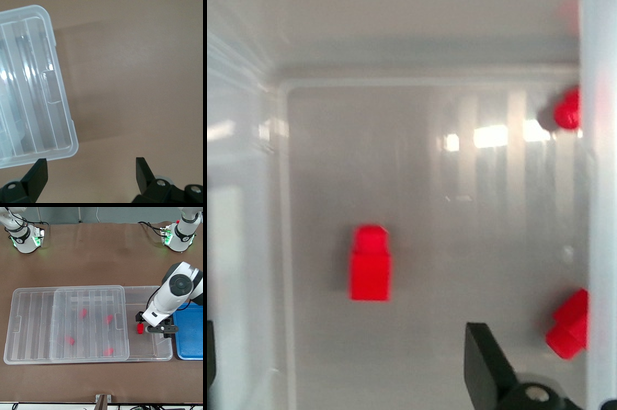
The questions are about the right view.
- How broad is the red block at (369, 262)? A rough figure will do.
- 33 mm
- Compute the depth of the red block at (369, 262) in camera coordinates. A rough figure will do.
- 332 mm
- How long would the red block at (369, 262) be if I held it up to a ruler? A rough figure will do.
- 60 mm
